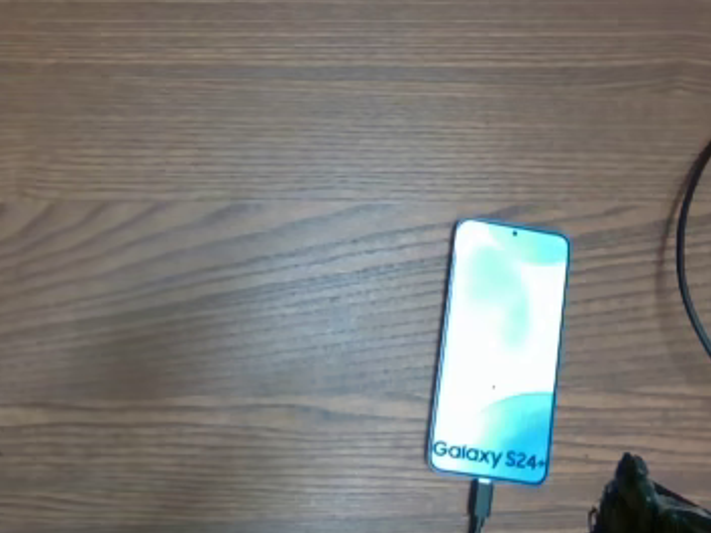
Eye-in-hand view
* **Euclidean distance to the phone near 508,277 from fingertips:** 35 cm
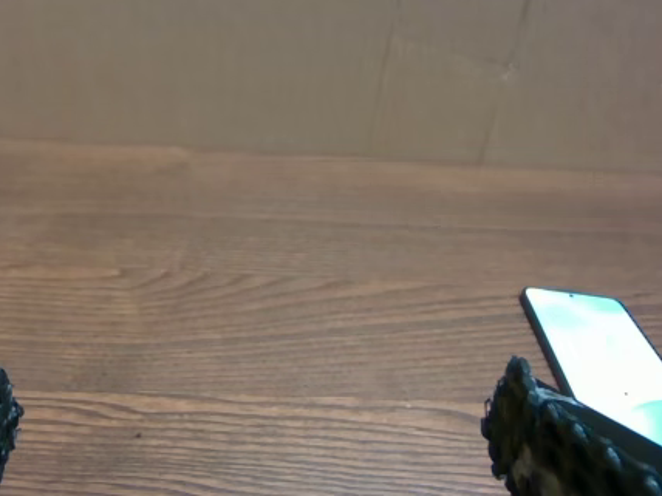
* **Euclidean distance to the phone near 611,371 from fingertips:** 33 cm
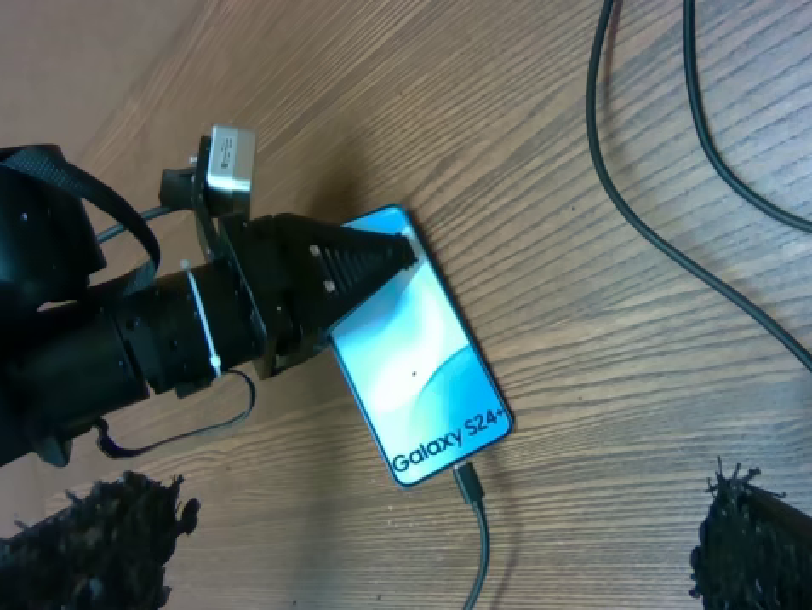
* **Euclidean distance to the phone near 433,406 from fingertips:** 24 cm
